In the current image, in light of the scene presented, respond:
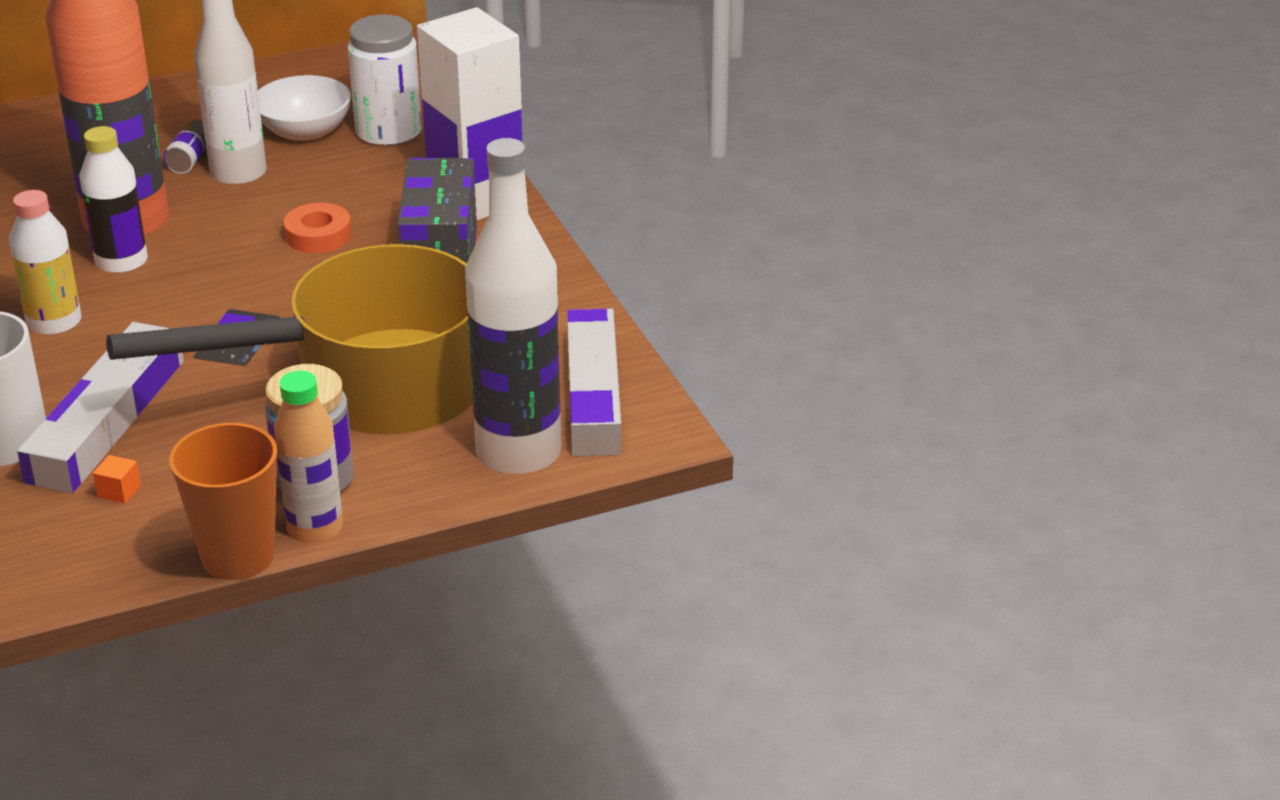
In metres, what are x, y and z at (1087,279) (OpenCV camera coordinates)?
(0.703, -0.189, 3.335)

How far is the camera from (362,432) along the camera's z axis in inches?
74.59

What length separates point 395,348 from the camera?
6.026 ft

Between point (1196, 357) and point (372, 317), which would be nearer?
point (372, 317)

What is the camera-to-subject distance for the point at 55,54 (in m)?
2.057

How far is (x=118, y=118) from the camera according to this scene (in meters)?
2.085

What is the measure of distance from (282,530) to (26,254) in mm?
409

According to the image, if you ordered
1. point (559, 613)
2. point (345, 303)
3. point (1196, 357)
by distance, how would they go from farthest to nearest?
point (1196, 357) → point (559, 613) → point (345, 303)

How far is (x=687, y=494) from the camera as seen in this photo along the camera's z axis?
2896mm

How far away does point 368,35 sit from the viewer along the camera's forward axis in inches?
88.65

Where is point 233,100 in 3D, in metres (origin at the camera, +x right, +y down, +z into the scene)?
(-0.420, -0.310, 2.196)

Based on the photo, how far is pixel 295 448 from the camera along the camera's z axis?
1713 millimetres

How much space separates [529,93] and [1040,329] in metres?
1.111

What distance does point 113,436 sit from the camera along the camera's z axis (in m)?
1.876

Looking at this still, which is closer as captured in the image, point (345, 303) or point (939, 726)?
point (345, 303)

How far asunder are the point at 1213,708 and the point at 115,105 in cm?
145.6

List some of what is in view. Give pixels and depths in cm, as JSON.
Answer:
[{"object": "jar", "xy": [384, 80], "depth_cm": 226.4}, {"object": "cup", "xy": [232, 509], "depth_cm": 167.8}]

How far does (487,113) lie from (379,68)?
0.616ft
